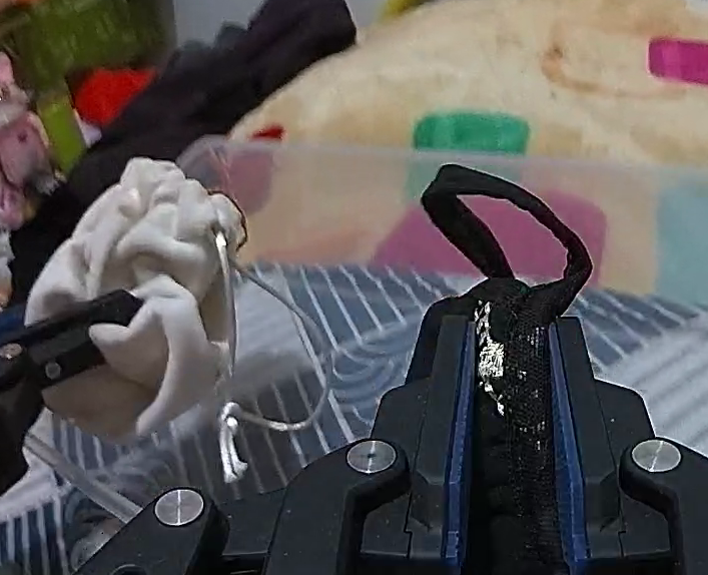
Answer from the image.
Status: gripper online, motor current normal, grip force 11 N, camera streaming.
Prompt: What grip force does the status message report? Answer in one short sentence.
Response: The reported grip force is 11 N.

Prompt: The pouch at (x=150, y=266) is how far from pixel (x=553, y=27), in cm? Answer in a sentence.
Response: The segment joining pixel (x=553, y=27) and the pouch at (x=150, y=266) has a length of 60.9 cm.

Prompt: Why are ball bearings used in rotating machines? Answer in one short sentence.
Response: They reduce friction between moving parts so they can turn smoothly.

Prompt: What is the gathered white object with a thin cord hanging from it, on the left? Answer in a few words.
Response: A white drawstring pouch

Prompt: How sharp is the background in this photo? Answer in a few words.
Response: Soft and somewhat blurry

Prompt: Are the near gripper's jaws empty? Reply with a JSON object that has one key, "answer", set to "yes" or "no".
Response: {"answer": "no"}

